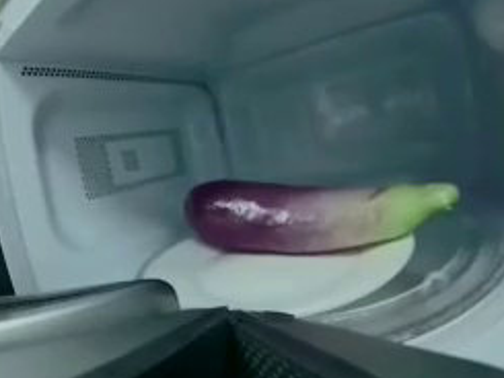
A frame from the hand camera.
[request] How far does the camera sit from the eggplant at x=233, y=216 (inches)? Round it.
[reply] 7 inches
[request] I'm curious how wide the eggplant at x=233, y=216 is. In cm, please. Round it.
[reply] 3 centimetres
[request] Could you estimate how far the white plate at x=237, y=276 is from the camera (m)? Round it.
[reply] 0.16 metres
